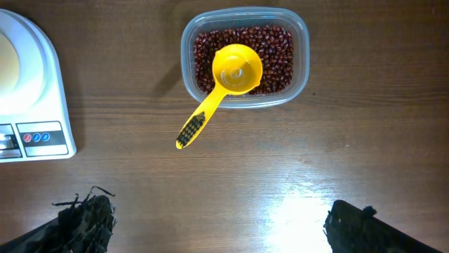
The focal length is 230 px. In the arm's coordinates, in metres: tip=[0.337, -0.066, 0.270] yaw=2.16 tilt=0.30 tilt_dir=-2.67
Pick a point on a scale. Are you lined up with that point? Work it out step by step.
Scale: pixel (36, 138)
Spot straight below the gripper: (217, 125)
Gap right in the picture ≈ -0.280 m
Gap up in the picture ≈ -0.018 m
Picture right, in the arm's axes = (cos(yaw), sin(yaw)) = (cos(2.16), sin(2.16)) = (-0.556, 0.831)
Picture up, in the arm's axes = (-sin(yaw), cos(yaw)) = (-0.831, -0.556)
Move = gap right × picture right + gap up × picture up = -0.280 × (-0.556, 0.831) + (-0.018) × (-0.831, -0.556) = (0.171, -0.223) m
New position = tip + move = (0.337, -0.066) + (0.171, -0.223) = (0.508, -0.289) m
Length of the move = √(0.171² + (-0.223)²) = 0.281 m
Lined up (within 0.02 m)? 0.281 ≥ 0.02, so no
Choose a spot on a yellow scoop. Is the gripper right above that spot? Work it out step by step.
Yellow scoop: pixel (237, 62)
Spot straight below the gripper: (217, 125)
Gap right in the picture ≈ 0.025 m
Gap up in the picture ≈ 0.089 m
Picture right, in the arm's axes = (cos(yaw), sin(yaw)) = (cos(2.16), sin(2.16)) = (-0.556, 0.831)
Picture up, in the arm's axes = (-sin(yaw), cos(yaw)) = (-0.831, -0.556)
Move = gap right × picture right + gap up × picture up = 0.025 × (-0.556, 0.831) + 0.089 × (-0.831, -0.556) = (-0.088, -0.029) m
New position = tip + move = (0.337, -0.066) + (-0.088, -0.029) = (0.249, -0.095) m
Length of the move = √((-0.088)² + (-0.029)²) = 0.093 m
Lined up (within 0.02 m)? 0.093 ≥ 0.02, so no
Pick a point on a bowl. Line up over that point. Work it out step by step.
Bowl: pixel (242, 17)
Spot straight below the gripper: (217, 125)
Gap right in the picture ≈ 0.030 m
Gap up in the picture ≈ 0.144 m
Picture right, in the arm's axes = (cos(yaw), sin(yaw)) = (cos(2.16), sin(2.16)) = (-0.556, 0.831)
Picture up, in the arm's axes = (-sin(yaw), cos(yaw)) = (-0.831, -0.556)
Move = gap right × picture right + gap up × picture up = 0.030 × (-0.556, 0.831) + 0.144 × (-0.831, -0.556) = (-0.136, -0.055) m
New position = tip + move = (0.337, -0.066) + (-0.136, -0.055) = (0.201, -0.121) m
Length of the move = √((-0.136)² + (-0.055)²) = 0.147 m
Lined up to begin with (within 0.02 m)? 0.147 ≥ 0.02, so no
